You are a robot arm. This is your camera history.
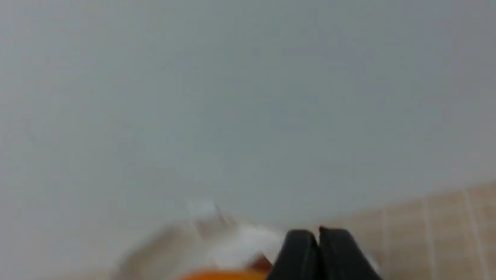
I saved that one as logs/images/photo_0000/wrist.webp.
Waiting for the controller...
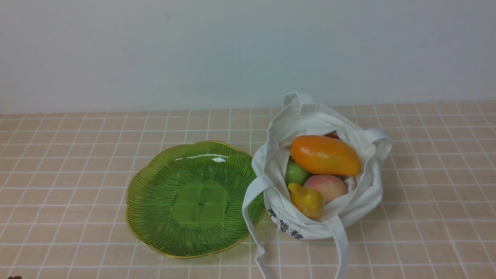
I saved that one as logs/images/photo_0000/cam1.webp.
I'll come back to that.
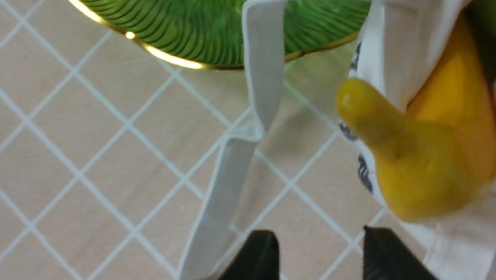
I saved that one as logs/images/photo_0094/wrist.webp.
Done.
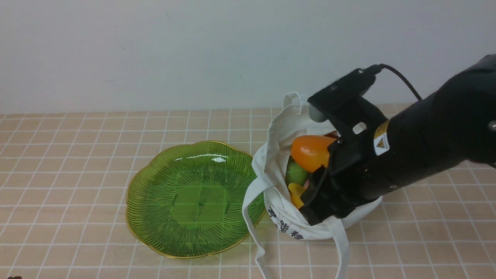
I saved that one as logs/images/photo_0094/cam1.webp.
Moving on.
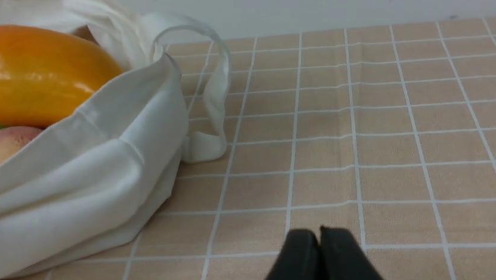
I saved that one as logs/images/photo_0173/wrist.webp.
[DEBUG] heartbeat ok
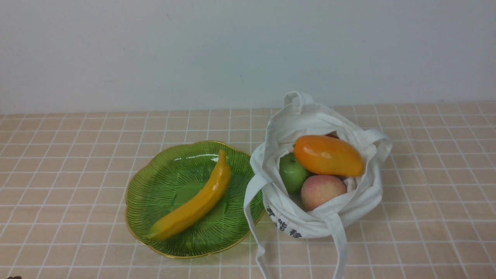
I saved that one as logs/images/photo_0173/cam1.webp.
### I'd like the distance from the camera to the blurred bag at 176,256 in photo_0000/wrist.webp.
The camera is 0.515m from the blurred bag at 176,256 in photo_0000/wrist.webp.

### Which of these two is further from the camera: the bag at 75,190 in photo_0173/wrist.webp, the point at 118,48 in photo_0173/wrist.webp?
I'd go with the point at 118,48 in photo_0173/wrist.webp.

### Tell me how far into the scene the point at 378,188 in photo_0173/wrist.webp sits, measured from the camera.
I'd estimate 0.347m.

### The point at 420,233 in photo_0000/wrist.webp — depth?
Maybe 0.552m.

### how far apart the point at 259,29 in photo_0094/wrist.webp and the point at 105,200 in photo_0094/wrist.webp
0.131m

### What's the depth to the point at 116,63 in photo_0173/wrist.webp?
Somewhere near 0.361m.

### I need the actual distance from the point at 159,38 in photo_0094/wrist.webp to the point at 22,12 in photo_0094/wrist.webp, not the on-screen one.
I'd say 0.095m.

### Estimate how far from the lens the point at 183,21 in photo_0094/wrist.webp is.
Approximately 0.277m.

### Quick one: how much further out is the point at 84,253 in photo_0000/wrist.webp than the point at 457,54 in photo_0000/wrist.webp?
Just about 0.186m.

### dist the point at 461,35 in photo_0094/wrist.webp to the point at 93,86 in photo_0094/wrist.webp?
Roughly 0.193m in a straight line.

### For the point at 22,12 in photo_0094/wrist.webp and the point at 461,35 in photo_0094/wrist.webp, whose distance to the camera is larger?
Looks like the point at 22,12 in photo_0094/wrist.webp.

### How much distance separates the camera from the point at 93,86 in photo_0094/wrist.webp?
I'd estimate 0.303m.

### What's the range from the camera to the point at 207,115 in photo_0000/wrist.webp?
Roughly 0.569m.

